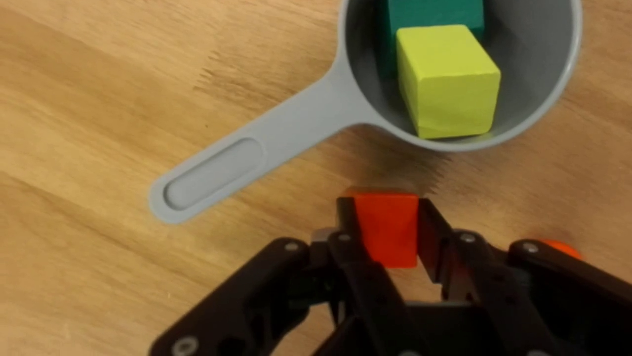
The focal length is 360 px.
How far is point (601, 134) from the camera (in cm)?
19.1
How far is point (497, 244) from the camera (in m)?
0.194
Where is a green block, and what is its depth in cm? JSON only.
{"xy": [433, 15], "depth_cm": 14.2}
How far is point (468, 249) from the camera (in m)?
0.119
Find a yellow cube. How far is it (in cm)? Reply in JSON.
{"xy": [448, 69], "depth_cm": 12.2}
